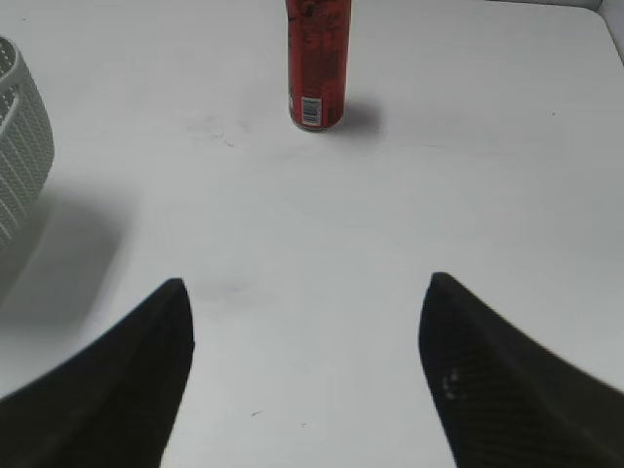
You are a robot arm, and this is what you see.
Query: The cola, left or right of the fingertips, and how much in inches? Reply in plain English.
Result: Probably 0.5 in right.
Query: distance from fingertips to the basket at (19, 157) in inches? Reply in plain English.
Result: I'd put it at 10.7 in.
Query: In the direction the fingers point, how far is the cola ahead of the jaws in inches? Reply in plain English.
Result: Looks like 12.9 in.
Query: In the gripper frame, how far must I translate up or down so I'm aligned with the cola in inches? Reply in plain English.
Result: 0.9 in up in the wrist view.
